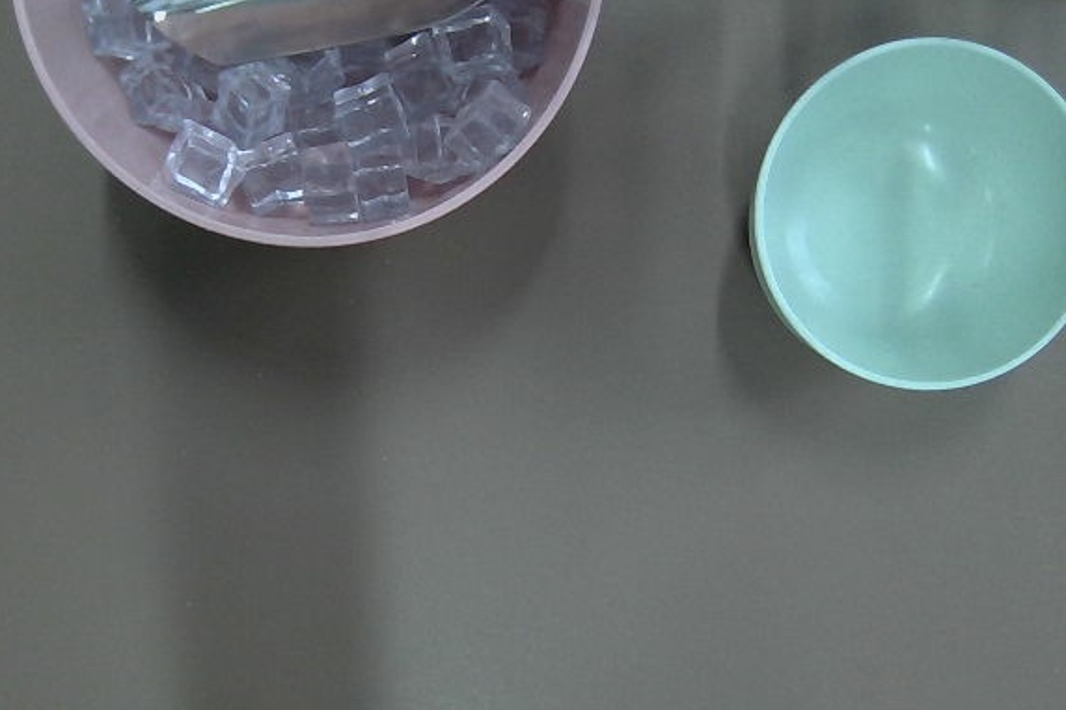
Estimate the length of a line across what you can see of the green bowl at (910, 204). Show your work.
Real span ≈ 13.6 cm
Edge pixels: (908, 40), (908, 388)
Apparent span = 388 - 40 = 348 px
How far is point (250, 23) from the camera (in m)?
0.301
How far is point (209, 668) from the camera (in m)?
0.395
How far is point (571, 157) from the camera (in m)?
0.390
